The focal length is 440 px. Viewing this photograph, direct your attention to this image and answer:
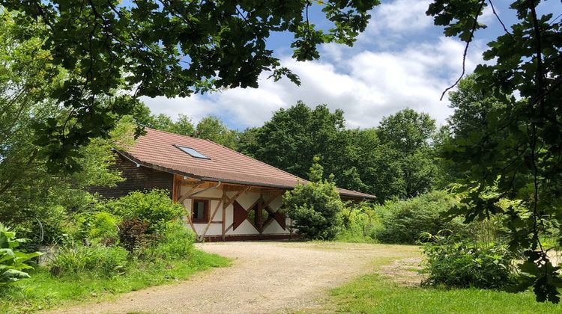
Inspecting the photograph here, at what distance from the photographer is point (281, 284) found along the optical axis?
714cm

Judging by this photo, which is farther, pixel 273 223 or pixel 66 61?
pixel 273 223

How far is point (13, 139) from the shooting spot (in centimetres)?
689

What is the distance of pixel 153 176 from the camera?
15.5 meters

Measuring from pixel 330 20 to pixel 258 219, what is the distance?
1563 cm

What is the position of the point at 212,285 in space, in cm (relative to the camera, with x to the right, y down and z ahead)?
(-109, 205, 698)

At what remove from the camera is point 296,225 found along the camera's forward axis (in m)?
16.9

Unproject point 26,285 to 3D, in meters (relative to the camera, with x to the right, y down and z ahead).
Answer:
(-3.36, 1.70, 5.80)

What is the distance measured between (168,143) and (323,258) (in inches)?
417

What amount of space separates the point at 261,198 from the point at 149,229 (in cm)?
1027

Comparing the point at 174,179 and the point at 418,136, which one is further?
the point at 418,136

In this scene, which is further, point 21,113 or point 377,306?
point 21,113

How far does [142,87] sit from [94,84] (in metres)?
0.51

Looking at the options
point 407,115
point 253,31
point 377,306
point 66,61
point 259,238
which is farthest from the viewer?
point 407,115

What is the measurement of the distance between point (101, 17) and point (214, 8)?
1041 mm

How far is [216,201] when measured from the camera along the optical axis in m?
16.5

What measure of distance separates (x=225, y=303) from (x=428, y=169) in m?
35.0

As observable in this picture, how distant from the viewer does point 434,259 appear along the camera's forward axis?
6852mm

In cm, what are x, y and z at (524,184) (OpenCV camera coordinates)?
(119, 13, 214)

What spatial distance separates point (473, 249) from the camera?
22.3 feet

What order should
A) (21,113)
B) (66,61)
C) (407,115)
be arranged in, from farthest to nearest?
(407,115)
(21,113)
(66,61)

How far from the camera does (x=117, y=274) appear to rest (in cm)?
700

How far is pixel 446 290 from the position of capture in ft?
20.2
